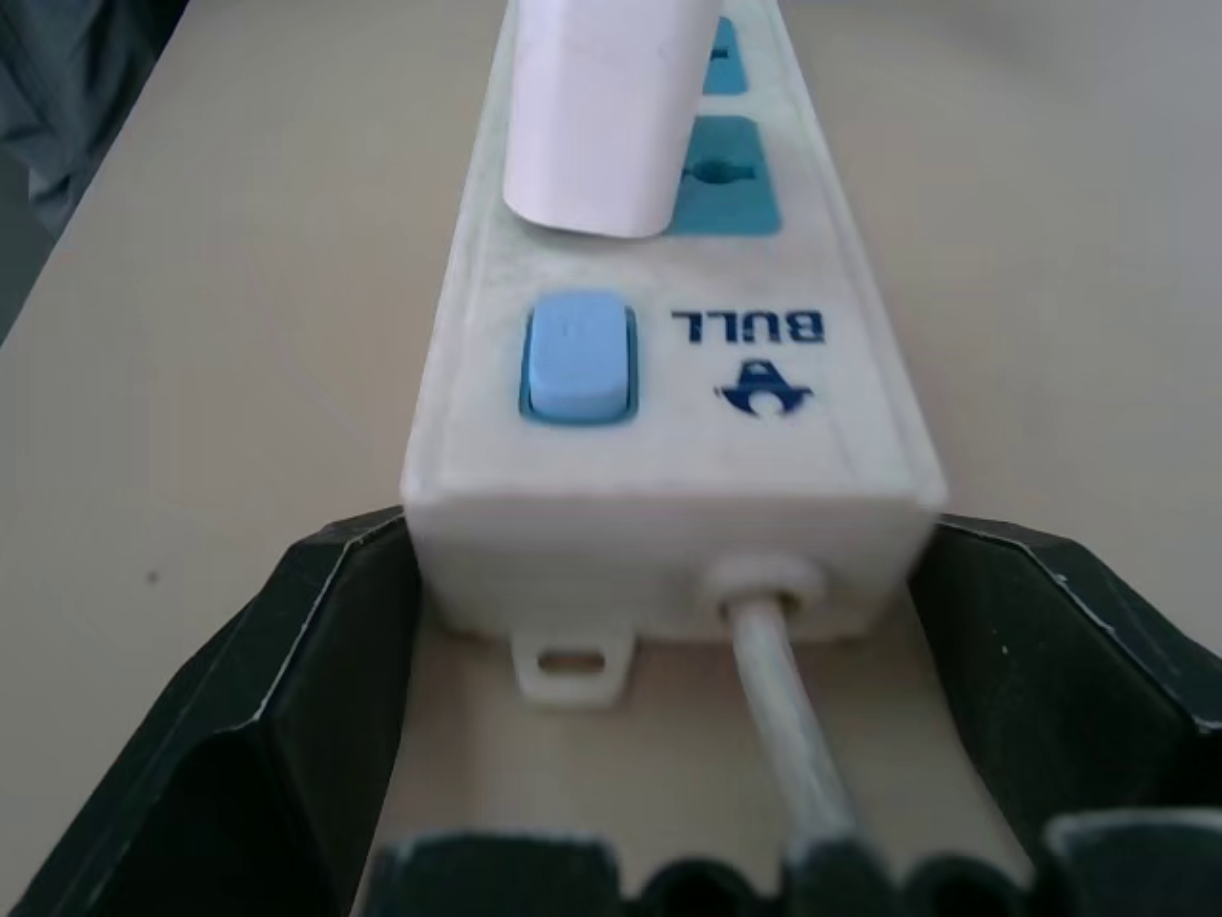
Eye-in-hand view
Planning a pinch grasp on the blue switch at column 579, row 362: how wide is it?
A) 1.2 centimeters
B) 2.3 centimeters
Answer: A) 1.2 centimeters
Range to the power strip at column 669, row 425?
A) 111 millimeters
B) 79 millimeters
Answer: B) 79 millimeters
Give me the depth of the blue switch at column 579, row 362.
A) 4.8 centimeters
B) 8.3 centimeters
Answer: B) 8.3 centimeters
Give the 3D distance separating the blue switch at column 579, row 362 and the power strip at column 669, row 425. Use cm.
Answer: 1.2 centimeters
